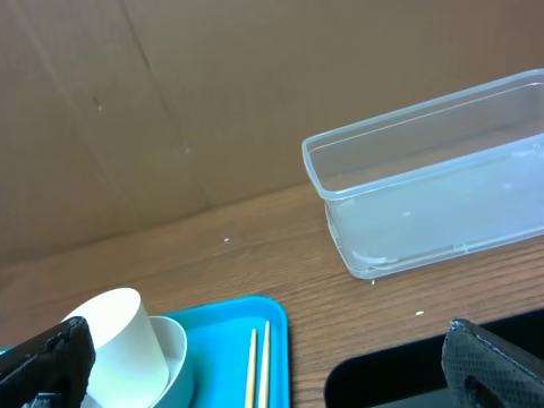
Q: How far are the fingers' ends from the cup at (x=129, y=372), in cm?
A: Roughly 23.0 centimeters.
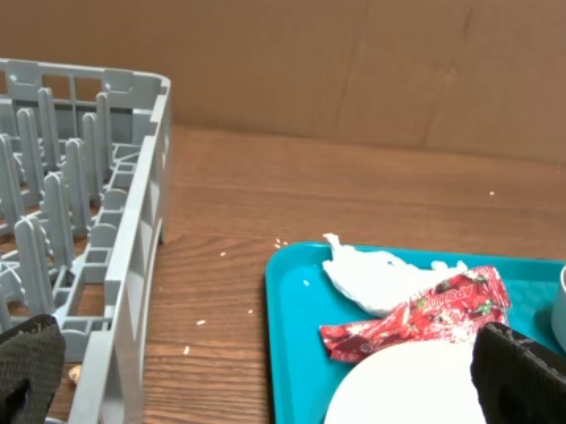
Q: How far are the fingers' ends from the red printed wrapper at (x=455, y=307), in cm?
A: Roughly 25.6 centimeters.
